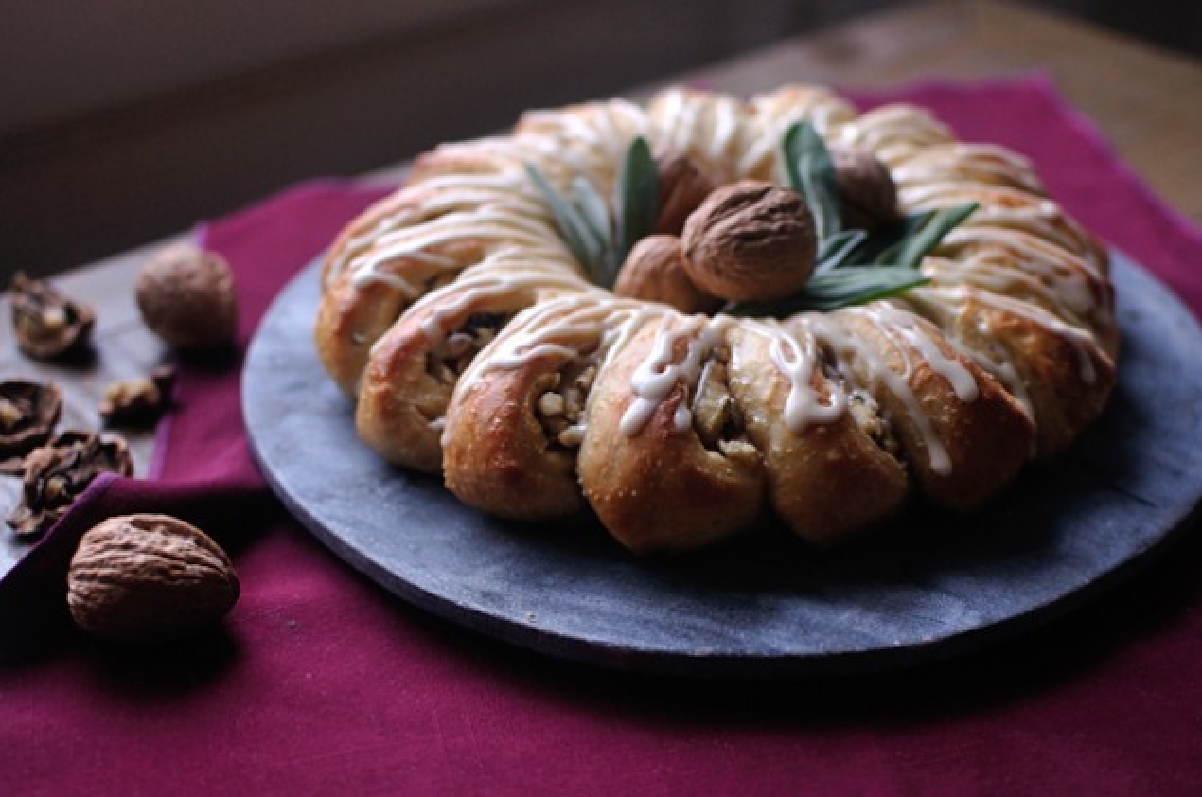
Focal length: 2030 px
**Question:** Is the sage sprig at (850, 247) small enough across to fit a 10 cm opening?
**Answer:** yes

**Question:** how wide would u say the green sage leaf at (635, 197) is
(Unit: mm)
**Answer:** 13

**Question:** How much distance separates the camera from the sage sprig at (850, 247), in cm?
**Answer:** 63.6

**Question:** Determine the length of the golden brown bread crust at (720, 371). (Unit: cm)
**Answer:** 23.6

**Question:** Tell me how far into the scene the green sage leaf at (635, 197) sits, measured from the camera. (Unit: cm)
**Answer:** 65.6

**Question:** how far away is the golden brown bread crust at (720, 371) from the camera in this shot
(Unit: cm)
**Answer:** 58.7

